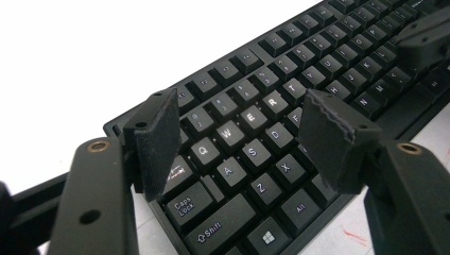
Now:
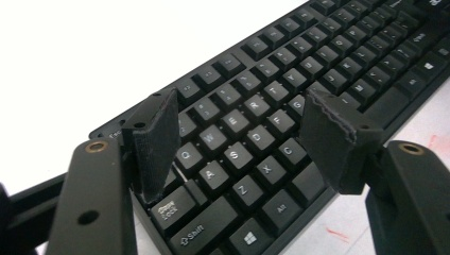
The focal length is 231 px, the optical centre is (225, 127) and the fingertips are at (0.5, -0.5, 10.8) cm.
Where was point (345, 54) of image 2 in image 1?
[365, 53]
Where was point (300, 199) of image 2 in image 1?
[319, 199]
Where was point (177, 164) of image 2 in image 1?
[194, 159]
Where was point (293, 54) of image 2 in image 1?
[312, 52]
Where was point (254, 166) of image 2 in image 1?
[272, 164]
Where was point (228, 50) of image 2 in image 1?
[246, 45]
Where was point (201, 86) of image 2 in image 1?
[218, 81]
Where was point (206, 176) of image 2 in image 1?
[223, 173]
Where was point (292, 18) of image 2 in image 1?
[311, 15]
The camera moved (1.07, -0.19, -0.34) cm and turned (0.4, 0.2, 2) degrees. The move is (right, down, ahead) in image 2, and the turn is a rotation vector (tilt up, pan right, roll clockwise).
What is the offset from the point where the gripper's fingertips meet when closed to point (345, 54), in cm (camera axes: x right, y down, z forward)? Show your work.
Match in image 1: (365, 53)
Lens distortion: small
Corrected for the turn = (365, 53) rotated by (-0.4, -0.2, -2) degrees = (361, 50)
Shift in x = 361 - 345 = 16 px
Pixels from centre = 361 - 225 = 136 px
Depth = (focal length * move right - pixels from centre * move ahead) / shift = (231 * 1.07 - 136 * (-0.34)) / 16 = (247.17 - (-46.24)) / 16 = 293.41 / 16 = 18.3 cm
Right of the camera = (x - centre x) * depth / focal length = (345 - 225) * 18.3 / 231 = 9.5 cm
Down from the camera = (y - centre y) * depth / focal length = (54 - 127) * 18.3 / 231 = -5.8 cm
Offset = (right, down, depth) - fingertips = (9.5, -5.8, 18.3) - (0.5, -0.5, 10.8) = (9.0, -5.3, 7.5) cm
Between the fingers? no
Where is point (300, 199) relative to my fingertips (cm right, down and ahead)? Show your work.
Match in image 1: (319, 199)
Lens distortion: small
Corrected for the turn = (319, 199) rotated by (-0.4, -0.2, -2) degrees = (321, 197)
Shift in x = 321 - 300 = 21 px
Pixels from centre = 321 - 225 = 96 px
Depth = (focal length * move right - pixels from centre * move ahead) / shift = (231 * 1.07 - 96 * (-0.34)) / 21 = (247.17 - (-32.64)) / 21 = 279.81 / 21 = 13.3 cm
Right of the camera = (x - centre x) * depth / focal length = (300 - 225) * 13.3 / 231 = 4.3 cm
Down from the camera = (y - centre y) * depth / focal length = (199 - 127) * 13.3 / 231 = 4.1 cm
Offset = (right, down, depth) - fingertips = (4.3, 4.1, 13.3) - (0.5, -0.5, 10.8) = (3.8, 4.6, 2.5) cm
Between the fingers? no
